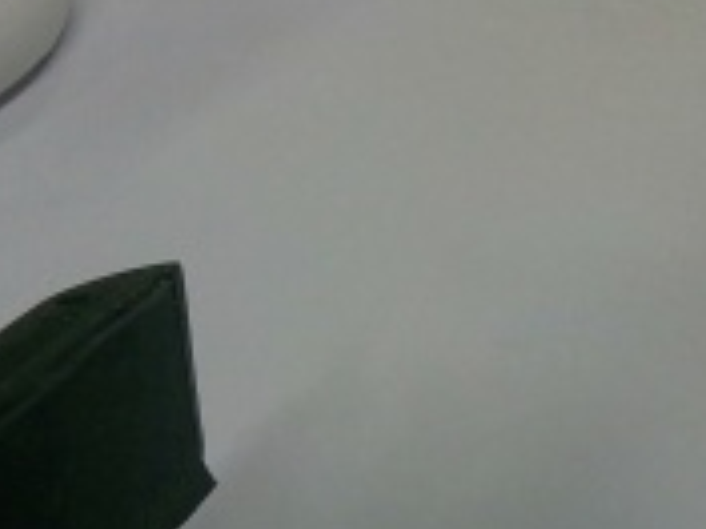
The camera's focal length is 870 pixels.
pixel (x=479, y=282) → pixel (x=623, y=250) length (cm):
3.5
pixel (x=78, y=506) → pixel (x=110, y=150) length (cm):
17.8
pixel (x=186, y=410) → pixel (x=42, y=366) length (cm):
1.9
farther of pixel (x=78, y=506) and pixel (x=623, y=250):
pixel (x=623, y=250)
